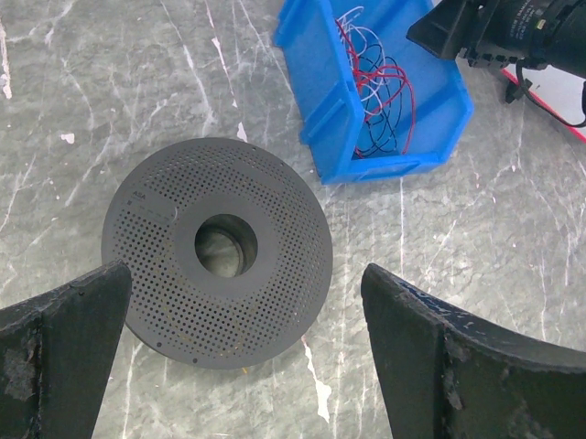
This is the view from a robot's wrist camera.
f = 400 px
Estimate how far the grey spool located at (220, 322) sits to the left or right of the gripper tips.
Answer: 0.027 m to the left
Determine if the end effector, advanced 0.1 m along its pointing direction, would still be short of the grey spool located at (220, 322). Yes or no?
Answer: no
What distance is the blue bin located at (306, 37) from the camera at?
Answer: 0.436 m
Is the blue bin located at (306, 37) left or right of the gripper, and by how much?
Answer: 0.053 m to the right
